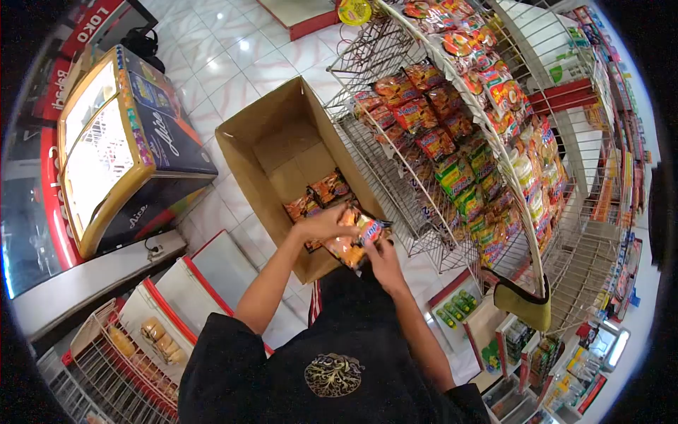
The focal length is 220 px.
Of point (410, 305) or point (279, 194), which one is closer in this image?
point (410, 305)

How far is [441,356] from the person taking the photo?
1.134ft

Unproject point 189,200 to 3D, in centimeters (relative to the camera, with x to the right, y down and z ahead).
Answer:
(-86.3, -9.4, 108.2)

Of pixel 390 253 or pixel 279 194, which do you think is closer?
pixel 390 253

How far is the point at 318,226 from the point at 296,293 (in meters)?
1.029

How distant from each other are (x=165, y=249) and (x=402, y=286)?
1302 mm

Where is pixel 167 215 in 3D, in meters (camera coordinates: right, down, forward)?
(-0.938, -0.004, 0.951)

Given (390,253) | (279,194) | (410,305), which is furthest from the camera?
(279,194)

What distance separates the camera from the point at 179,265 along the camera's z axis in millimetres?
763

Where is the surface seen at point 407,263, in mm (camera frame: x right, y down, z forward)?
(545, 354, 1537)

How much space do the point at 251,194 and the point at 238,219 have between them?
846 millimetres

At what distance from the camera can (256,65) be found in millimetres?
1178

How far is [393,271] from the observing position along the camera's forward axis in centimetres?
43.9

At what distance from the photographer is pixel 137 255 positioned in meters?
0.759

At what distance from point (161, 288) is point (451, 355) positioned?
2.430m

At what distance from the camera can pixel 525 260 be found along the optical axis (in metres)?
0.566

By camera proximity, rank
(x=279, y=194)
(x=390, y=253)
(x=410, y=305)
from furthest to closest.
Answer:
(x=279, y=194) → (x=390, y=253) → (x=410, y=305)

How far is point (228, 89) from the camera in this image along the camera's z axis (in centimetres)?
118.8

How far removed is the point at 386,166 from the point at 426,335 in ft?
3.527

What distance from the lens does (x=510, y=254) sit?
0.631 m

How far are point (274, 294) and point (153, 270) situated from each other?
37.45 inches

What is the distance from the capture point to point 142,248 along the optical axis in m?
0.832
